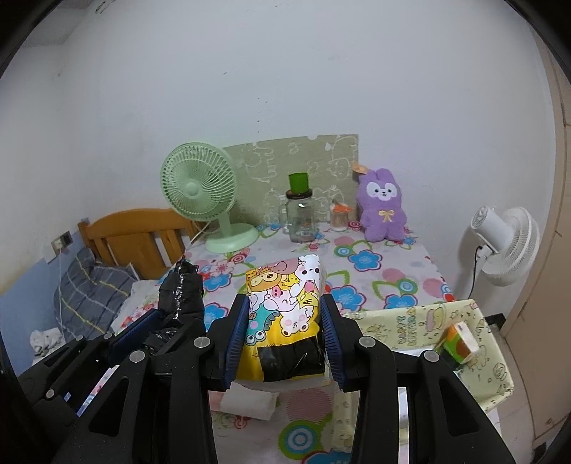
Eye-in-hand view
Which has the lower depth value, the cartoon-printed tissue pack at (285,296) or the yellow-green cloth at (410,321)?
the cartoon-printed tissue pack

Which of the spot at (455,326) and the spot at (181,324) is the camera farther from?
the spot at (455,326)

Work out how far the spot at (377,314) is from the camera's viewpoint. A rough figure will do.
roughly 0.24 m

What depth does the camera see the spot at (402,173) at? A rough figure will do.
roughly 0.60 m

What's the spatial distance between the spot at (455,326) and the cartoon-printed tissue pack at (285,296)? A rough figure will do.
roughly 0.25 m

What distance is the spot at (360,257) from the camera at? A rough figure will do.
roughly 0.51 m

Of the spot at (405,273) and the spot at (272,359), which sits deeper in the scene?
the spot at (405,273)

